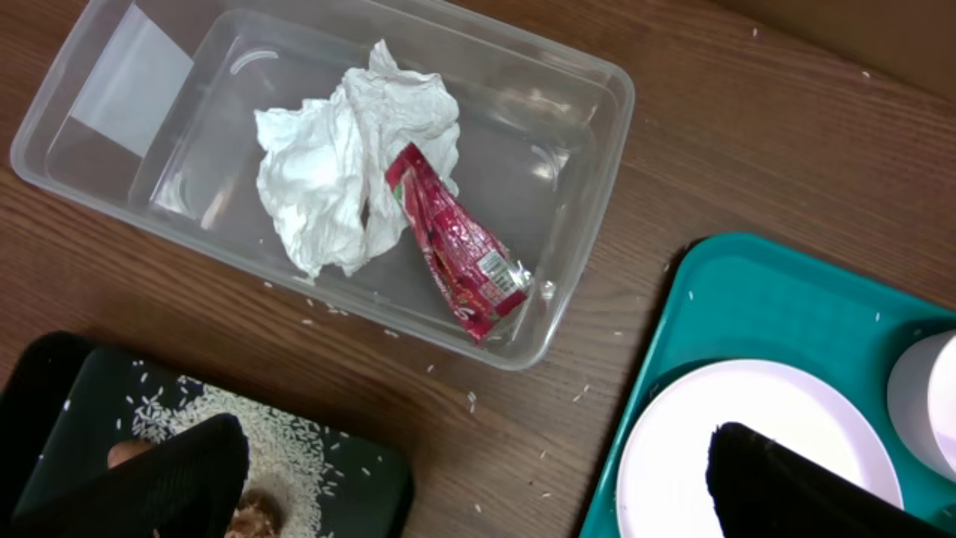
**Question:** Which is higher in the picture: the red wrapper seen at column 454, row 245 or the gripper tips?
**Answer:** the red wrapper seen at column 454, row 245

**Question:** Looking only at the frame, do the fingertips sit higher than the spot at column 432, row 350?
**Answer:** no

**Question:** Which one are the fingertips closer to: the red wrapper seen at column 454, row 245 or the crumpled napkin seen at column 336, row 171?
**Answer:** red wrapper

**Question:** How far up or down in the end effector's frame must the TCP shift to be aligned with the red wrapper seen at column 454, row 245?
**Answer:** down 6.0 cm

